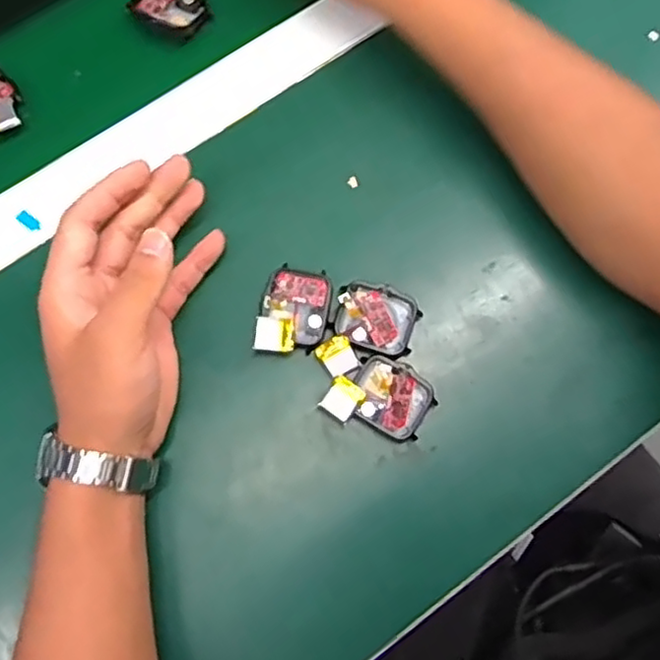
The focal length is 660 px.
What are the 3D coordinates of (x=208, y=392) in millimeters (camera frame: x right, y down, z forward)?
(-68, 35, 373)

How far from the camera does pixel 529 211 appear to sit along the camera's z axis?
15.43 inches

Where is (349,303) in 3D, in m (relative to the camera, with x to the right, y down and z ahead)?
(0.011, -0.015, 0.371)

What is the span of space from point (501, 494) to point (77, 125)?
1.120 feet

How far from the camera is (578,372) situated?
1.256ft

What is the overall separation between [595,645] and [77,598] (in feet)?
1.00

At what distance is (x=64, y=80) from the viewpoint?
42.1 centimetres

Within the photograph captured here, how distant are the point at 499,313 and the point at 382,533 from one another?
5.63 inches

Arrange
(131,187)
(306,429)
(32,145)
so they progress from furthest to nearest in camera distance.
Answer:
(32,145), (306,429), (131,187)

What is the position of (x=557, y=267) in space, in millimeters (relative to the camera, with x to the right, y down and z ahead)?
(134, -37, 390)

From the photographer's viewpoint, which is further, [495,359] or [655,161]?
[495,359]

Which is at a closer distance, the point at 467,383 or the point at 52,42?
the point at 467,383

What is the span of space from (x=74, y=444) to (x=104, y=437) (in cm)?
1.5

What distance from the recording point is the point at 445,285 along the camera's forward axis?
0.39 metres

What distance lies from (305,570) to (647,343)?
0.23 meters

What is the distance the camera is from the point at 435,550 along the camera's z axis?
1.187 feet

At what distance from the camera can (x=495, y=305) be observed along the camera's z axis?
0.39 meters

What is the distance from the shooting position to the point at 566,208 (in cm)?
37.3

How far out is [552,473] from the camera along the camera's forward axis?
1.207 feet

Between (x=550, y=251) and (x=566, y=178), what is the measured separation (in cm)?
4.6

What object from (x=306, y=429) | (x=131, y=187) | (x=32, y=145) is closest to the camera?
(x=131, y=187)

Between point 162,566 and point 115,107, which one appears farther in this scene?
point 115,107

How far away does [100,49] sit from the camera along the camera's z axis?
1.386 feet
